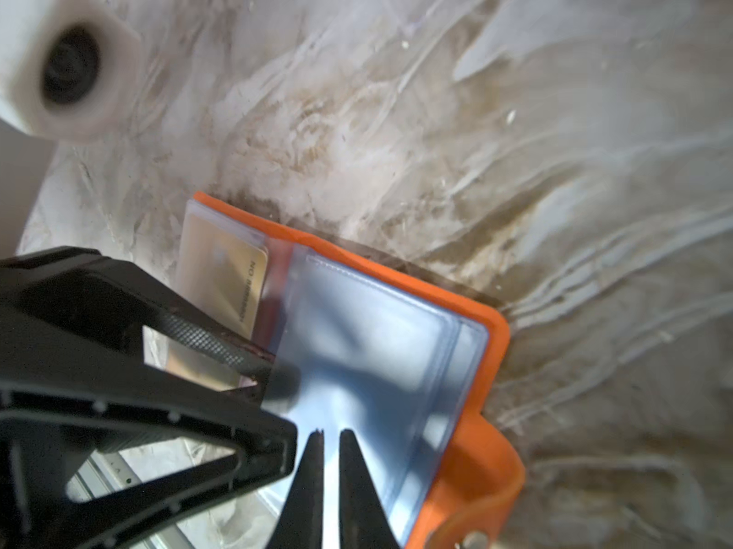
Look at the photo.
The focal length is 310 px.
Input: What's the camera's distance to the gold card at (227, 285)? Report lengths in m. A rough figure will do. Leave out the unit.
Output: 0.13
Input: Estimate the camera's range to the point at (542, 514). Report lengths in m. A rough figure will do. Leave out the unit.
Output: 0.09
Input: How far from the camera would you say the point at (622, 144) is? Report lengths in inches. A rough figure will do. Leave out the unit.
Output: 3
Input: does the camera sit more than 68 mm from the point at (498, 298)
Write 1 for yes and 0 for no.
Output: 1
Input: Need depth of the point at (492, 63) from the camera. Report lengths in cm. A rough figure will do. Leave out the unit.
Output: 9
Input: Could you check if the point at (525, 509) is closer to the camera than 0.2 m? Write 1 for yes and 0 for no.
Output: 1
